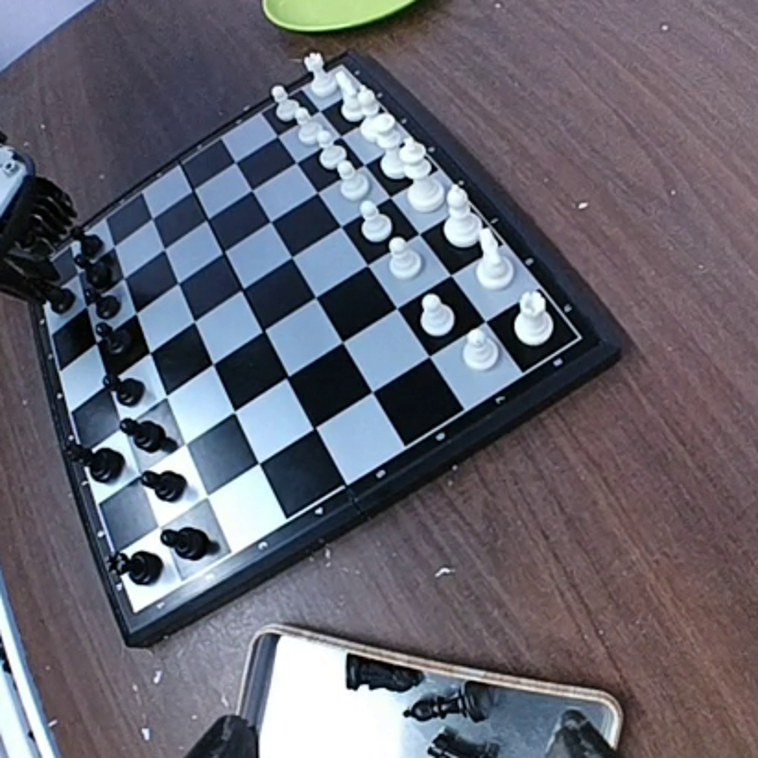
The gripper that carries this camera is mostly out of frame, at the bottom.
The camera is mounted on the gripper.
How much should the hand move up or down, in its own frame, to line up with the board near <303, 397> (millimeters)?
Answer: The gripper's vertical error to the board near <303, 397>, expressed in its own frame, is 29 millimeters down.
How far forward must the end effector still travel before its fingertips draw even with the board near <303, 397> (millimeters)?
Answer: 217 millimeters forward.
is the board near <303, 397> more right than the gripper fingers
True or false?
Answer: false
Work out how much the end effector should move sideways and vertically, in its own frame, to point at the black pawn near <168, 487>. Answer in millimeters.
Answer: The gripper should go 111 millimeters to the left and 67 millimeters down.
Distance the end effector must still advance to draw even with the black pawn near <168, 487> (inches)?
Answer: Roughly 7.6 inches ahead of the tips.
